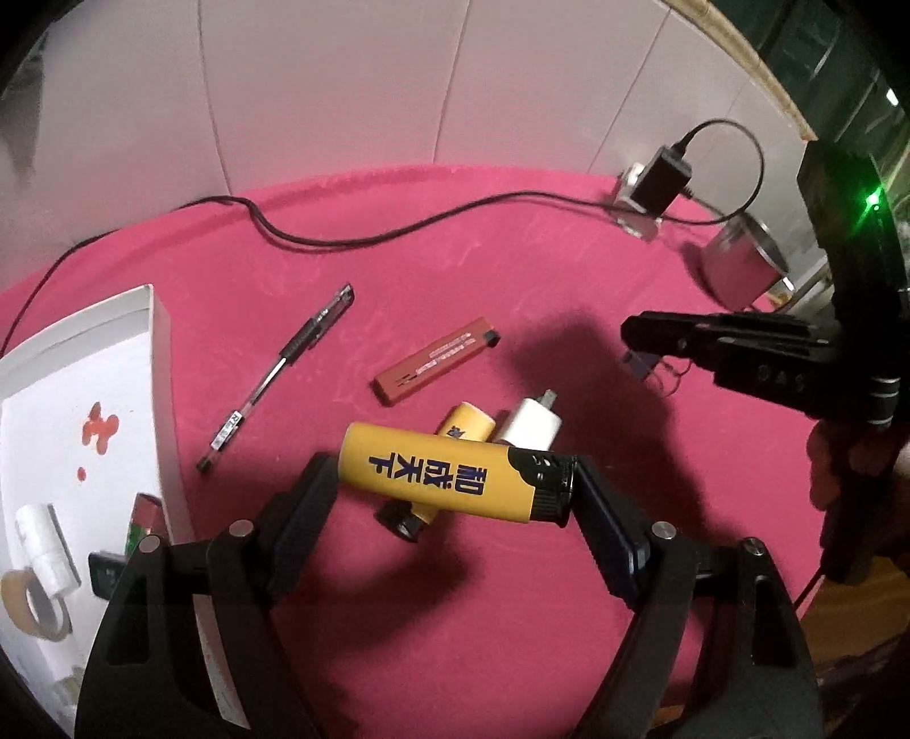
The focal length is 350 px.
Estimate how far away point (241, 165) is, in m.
0.22
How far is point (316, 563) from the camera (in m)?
0.15
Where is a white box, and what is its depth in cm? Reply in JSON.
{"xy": [162, 353], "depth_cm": 15.8}
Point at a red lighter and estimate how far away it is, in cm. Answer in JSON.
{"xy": [434, 366], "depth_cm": 19.8}
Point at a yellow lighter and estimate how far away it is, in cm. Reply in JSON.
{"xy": [455, 481], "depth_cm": 10.6}
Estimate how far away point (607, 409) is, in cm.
22.3
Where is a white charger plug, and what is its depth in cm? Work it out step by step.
Pixel: (532, 428)
Edge pixels: (512, 410), (557, 433)
Apparent span = sqrt((557 - 512)^2 + (433 - 410)^2) = 51 px
Actual span ≈ 2.8 cm
Distance = focal length * actual span / apparent span = 350 * 2.8 / 51 = 19.2 cm
